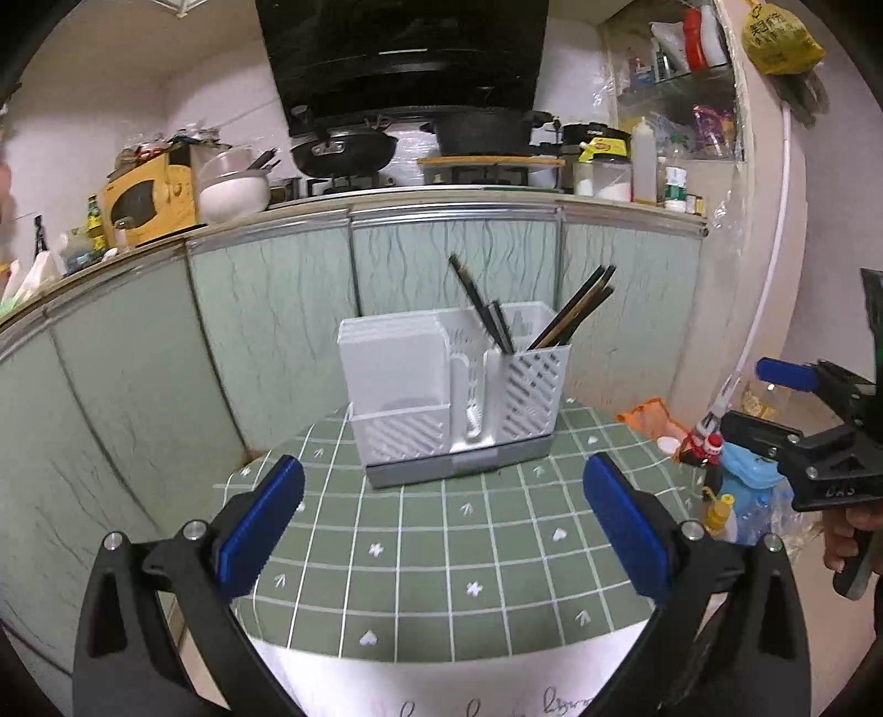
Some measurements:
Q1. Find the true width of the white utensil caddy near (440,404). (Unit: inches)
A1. About 9.4in.

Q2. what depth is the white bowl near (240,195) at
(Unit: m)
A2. About 0.609m.

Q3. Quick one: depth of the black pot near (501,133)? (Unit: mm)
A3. About 752mm.

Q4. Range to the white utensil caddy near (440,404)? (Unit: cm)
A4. About 35.6cm.

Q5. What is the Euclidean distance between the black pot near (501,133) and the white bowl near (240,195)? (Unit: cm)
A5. About 68.2cm.

